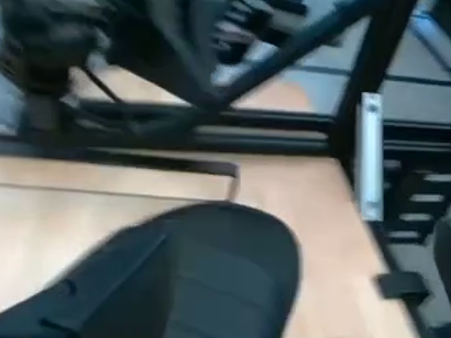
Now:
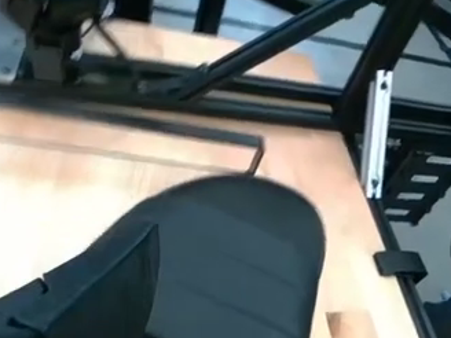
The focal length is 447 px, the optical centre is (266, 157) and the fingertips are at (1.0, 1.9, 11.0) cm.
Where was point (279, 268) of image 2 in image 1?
[249, 292]
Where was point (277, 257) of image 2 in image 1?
[247, 281]
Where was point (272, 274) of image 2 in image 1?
[242, 297]
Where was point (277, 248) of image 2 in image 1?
[248, 271]
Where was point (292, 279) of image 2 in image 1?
[261, 302]
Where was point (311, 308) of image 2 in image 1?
[280, 330]
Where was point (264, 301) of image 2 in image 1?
[225, 323]
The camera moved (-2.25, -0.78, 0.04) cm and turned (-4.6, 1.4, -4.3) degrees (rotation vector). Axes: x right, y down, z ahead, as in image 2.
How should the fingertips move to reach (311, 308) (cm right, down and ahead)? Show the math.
Match in image 1: (280, 330)
Lens distortion: small
With the camera's turn undone = (280, 330) rotated by (4.6, -1.4, 4.3) degrees = (258, 290)
Shift in x = 258 - 311 = -53 px
Pixels from centre = 258 - 266 = -8 px
Depth = (focal length * move right - pixels from centre * move ahead) / shift = (447 * (-2.25) - (-8) * 0.04) / (-53) = (-1005.75 - (-0.32)) / (-53) = -1005.43 / (-53) = 19.0 cm
Right of the camera = (x - centre x) * depth / focal length = (311 - 266) * 19.0 / 447 = 1.9 cm
Down from the camera = (y - centre y) * depth / focal length = (308 - 157) * 19.0 / 447 = 6.4 cm
Offset = (right, down, depth) - fingertips = (1.9, 6.4, 19.0) - (1.0, 1.9, 11.0) = (0.9, 4.5, 8.0) cm
Would closing now pinch that exact spot? no
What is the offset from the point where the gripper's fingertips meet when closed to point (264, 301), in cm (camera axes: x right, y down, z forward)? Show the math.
Match in image 1: (225, 323)
Lens distortion: small
With the camera's turn undone = (225, 323) rotated by (4.6, -1.4, 4.3) degrees = (204, 280)
Shift in x = 204 - 264 = -60 px
Pixels from centre = 204 - 266 = -62 px
Depth = (focal length * move right - pixels from centre * move ahead) / shift = (447 * (-2.25) - (-62) * 0.04) / (-60) = (-1005.75 - (-2.48)) / (-60) = -1003.27 / (-60) = 16.7 cm
Right of the camera = (x - centre x) * depth / focal length = (264 - 266) * 16.7 / 447 = -0.1 cm
Down from the camera = (y - centre y) * depth / focal length = (301 - 157) * 16.7 / 447 = 5.4 cm
Offset = (right, down, depth) - fingertips = (-0.1, 5.4, 16.7) - (1.0, 1.9, 11.0) = (-1.1, 3.5, 5.7) cm
Would closing now pinch that exact spot? no
